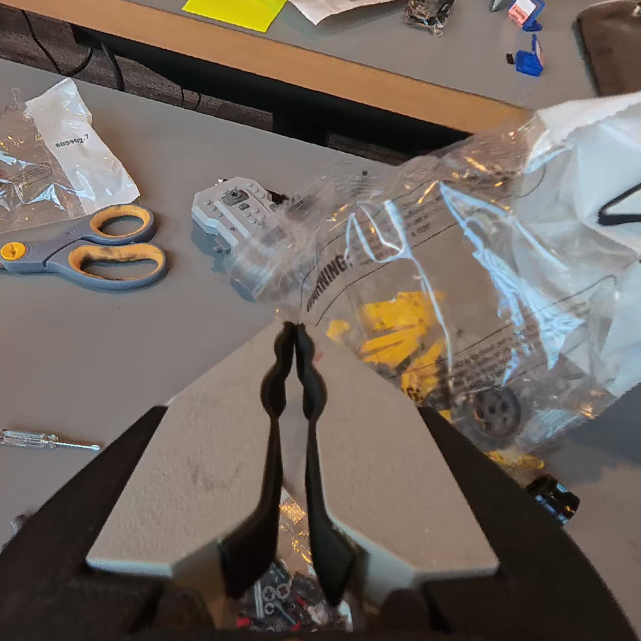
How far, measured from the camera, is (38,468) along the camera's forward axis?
0.24 meters

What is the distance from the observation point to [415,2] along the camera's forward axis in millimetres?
458

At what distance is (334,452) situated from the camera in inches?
3.23

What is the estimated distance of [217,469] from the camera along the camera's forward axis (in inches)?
3.01

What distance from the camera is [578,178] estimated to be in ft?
0.56

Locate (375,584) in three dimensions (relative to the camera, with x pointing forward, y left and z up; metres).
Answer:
(0.064, -0.008, -0.042)

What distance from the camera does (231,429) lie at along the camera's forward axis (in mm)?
86

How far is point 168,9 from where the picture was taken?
0.41m

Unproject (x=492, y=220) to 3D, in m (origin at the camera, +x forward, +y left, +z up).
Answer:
(0.171, -0.063, 0.035)

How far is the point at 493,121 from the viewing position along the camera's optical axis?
0.41 meters

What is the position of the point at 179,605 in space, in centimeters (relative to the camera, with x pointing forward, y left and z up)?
(5.4, 1.9, -3.9)

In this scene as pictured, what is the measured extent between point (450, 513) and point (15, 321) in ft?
1.08

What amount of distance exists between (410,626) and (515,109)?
17.14 inches

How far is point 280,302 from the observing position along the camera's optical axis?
31.7 cm
